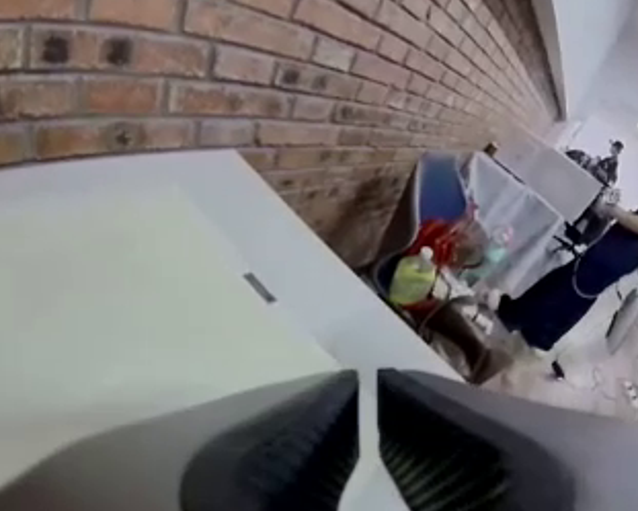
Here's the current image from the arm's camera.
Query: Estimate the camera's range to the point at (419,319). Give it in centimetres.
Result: 89.2 centimetres or so.
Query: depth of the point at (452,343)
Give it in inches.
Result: Maybe 33.5 inches.
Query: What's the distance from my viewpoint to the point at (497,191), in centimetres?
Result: Looks like 148.2 centimetres.
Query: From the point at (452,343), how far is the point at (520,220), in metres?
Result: It comes to 0.990 metres.
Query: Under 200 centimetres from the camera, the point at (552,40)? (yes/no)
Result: yes
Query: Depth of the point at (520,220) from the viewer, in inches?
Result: Depth: 56.2 inches.
